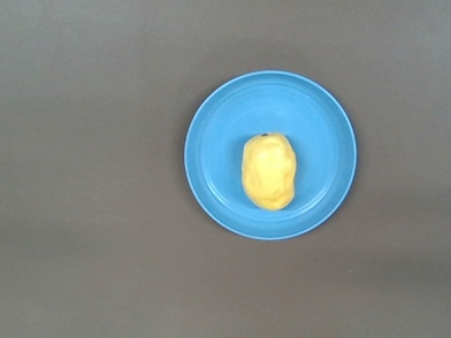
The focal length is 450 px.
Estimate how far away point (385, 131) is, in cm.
52.4
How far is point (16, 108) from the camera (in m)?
0.538
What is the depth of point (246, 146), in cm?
50.0
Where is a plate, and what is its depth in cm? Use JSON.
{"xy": [268, 101], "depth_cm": 51.8}
